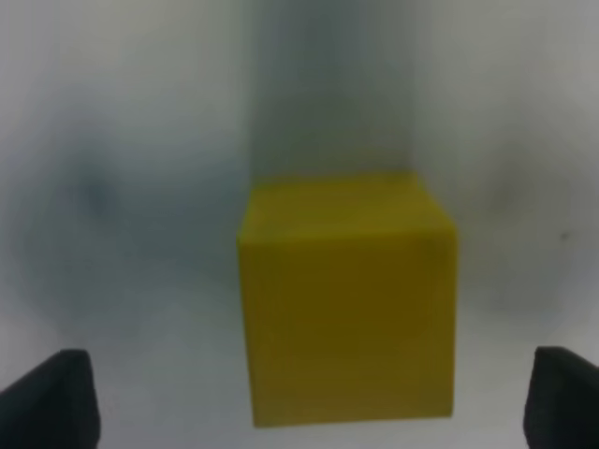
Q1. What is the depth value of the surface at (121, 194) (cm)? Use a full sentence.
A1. The estimated depth of the surface at (121, 194) from the camera is 14.0 centimetres.

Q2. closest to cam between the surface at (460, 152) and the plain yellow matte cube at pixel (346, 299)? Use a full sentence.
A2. The nearer to the camera, of the surface at (460, 152) and the plain yellow matte cube at pixel (346, 299), is the plain yellow matte cube at pixel (346, 299).

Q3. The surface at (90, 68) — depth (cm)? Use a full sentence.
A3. Measured from the camera, the surface at (90, 68) is 13.1 centimetres away.

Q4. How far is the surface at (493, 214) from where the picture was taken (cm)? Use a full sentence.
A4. The surface at (493, 214) is at a depth of 14.3 centimetres.

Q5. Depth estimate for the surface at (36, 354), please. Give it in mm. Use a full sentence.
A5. The distance between the lens and the surface at (36, 354) is 154 millimetres.

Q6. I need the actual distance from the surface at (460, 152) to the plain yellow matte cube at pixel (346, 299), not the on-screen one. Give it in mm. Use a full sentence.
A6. Going straight from the surface at (460, 152) to the plain yellow matte cube at pixel (346, 299) covers 53 millimetres.

